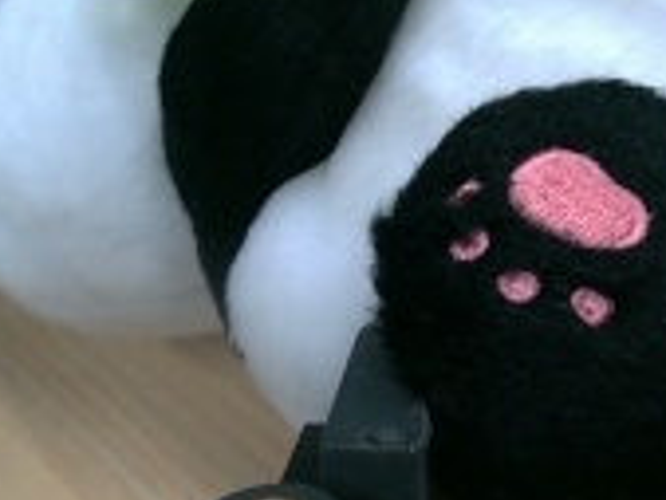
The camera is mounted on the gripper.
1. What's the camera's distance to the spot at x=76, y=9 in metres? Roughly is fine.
0.16
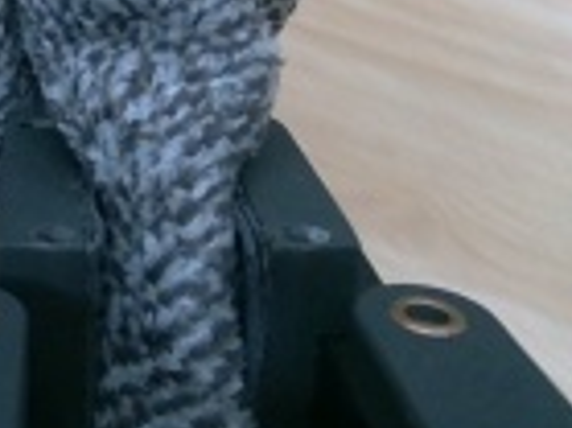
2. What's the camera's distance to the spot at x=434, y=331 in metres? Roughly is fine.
0.08
